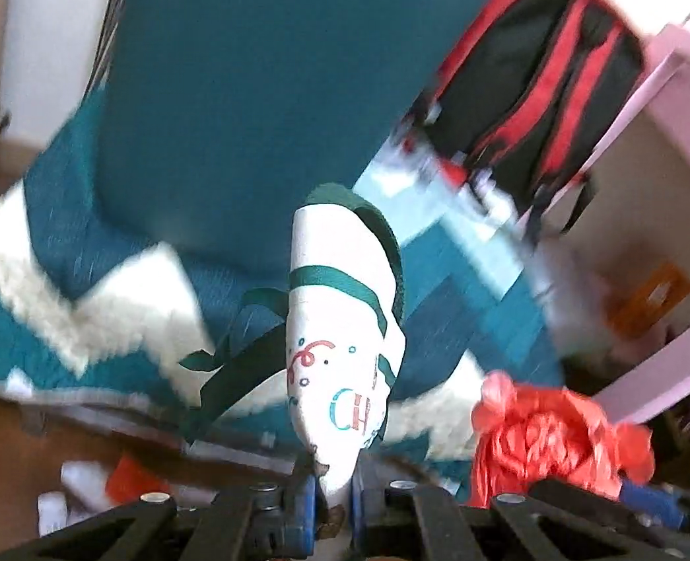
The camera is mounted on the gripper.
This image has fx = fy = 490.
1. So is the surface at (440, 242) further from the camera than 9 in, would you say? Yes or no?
Yes.
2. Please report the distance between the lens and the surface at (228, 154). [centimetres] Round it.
32
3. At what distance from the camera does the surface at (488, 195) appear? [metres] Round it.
0.71
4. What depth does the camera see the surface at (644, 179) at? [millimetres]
848
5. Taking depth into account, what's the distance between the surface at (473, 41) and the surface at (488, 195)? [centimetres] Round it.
23
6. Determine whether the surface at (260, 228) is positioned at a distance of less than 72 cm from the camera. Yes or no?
Yes.
